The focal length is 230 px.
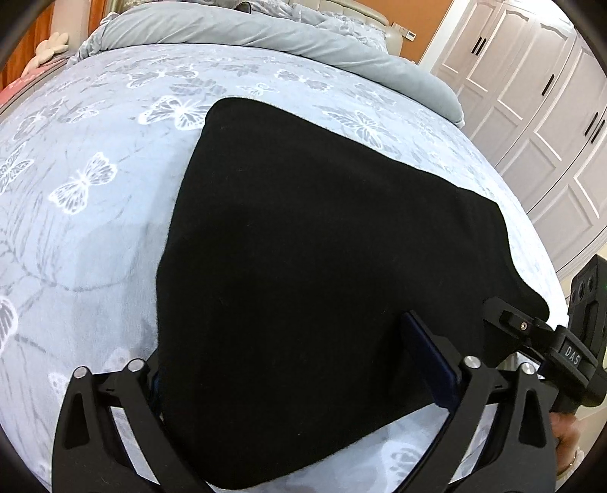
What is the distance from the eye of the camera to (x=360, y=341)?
10.2 centimetres

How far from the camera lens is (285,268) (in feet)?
0.339

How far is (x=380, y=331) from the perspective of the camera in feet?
0.350

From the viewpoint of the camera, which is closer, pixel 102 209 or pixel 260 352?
pixel 260 352

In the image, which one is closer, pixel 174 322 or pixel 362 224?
pixel 174 322

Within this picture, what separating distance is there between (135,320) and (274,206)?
101 millimetres

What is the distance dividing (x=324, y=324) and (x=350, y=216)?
0.211ft

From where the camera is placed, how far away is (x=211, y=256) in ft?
0.308

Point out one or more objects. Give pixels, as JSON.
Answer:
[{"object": "rolled grey duvet", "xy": [265, 30]}]

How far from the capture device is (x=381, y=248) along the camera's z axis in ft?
0.422

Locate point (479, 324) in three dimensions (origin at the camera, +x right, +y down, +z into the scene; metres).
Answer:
(0.133, 0.058, 0.131)

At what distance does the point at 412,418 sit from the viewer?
0.369 ft

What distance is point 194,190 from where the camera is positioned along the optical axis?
0.109 m

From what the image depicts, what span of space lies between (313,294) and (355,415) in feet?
0.216

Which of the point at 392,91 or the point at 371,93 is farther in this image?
the point at 392,91

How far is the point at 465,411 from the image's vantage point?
0.132 ft

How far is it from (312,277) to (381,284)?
0.127 feet

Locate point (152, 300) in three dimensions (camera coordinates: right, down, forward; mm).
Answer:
(-86, 31, 112)
